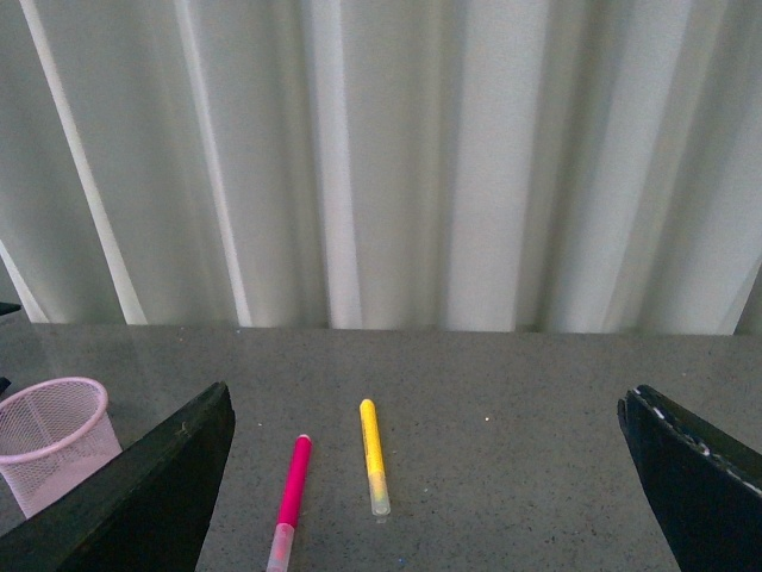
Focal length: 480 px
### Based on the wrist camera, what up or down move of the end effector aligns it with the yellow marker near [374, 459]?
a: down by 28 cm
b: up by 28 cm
a

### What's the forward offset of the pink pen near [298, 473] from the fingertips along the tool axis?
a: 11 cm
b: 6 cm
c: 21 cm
c

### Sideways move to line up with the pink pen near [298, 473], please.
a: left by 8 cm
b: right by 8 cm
a

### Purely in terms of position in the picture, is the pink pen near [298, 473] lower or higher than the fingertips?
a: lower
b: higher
a

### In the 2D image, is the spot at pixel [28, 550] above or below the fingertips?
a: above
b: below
b

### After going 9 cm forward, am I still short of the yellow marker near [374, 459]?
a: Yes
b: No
a

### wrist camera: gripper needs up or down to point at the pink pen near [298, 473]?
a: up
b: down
b

